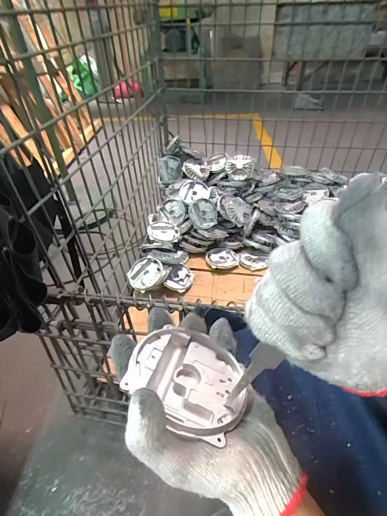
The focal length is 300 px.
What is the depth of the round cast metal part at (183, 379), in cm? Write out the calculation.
Edges: (133, 348), (242, 418)
Actual span: about 12.0 cm
Span in the image = sqrt((242 - 133)^2 + (418 - 348)^2) = 130 px
Depth = focal length * actual span / span in the image = 300 * 12.0 / 130 = 27.7 cm
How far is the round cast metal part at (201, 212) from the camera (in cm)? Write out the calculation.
Edges: (202, 198), (202, 229)
Actual span: about 11.4 cm
Span in the image = 229 - 198 = 31 px
Depth = focal length * actual span / span in the image = 300 * 11.4 / 31 = 110.3 cm
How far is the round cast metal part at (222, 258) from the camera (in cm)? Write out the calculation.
Edges: (205, 259), (238, 259)
Actual span: about 11.7 cm
Span in the image = 238 - 205 = 33 px
Depth = focal length * actual span / span in the image = 300 * 11.7 / 33 = 106.4 cm
